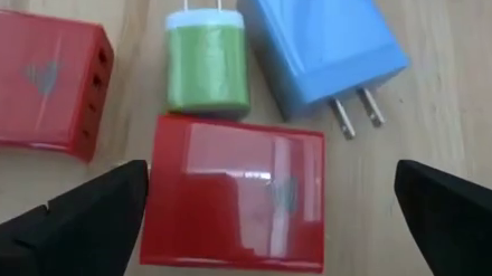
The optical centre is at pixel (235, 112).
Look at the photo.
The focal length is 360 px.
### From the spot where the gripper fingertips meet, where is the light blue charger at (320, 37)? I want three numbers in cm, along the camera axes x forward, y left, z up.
(1.5, -1.8, 4.4)

